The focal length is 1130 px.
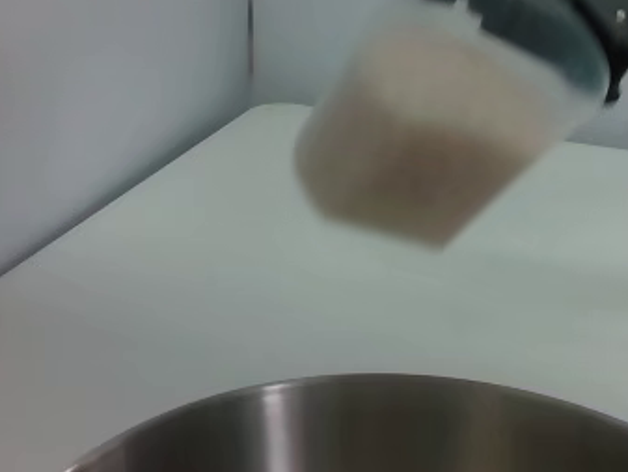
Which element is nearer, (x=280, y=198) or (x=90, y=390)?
(x=90, y=390)

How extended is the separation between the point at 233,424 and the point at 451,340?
9.63 inches

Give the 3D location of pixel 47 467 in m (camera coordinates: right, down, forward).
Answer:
(-0.111, 0.097, 0.474)

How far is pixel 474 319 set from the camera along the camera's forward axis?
23.43 inches

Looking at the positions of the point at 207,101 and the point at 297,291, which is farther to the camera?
the point at 207,101

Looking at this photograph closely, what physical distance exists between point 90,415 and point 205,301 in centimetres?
11.9

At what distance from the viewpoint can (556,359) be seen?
0.560 meters

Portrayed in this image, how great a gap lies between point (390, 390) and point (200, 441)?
0.061 metres

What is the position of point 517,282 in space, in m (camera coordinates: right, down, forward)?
(0.114, 0.026, 0.635)

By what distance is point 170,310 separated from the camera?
0.599 meters

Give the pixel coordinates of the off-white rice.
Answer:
(403, 144)

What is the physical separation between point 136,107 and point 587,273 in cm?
31.6

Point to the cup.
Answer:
(448,105)

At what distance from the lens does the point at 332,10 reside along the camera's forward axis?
900 millimetres

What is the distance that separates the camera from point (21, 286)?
62.3 centimetres

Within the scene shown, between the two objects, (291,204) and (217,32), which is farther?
(217,32)

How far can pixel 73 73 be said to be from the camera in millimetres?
677

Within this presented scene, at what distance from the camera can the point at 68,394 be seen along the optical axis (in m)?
0.523

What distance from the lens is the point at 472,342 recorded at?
574 millimetres
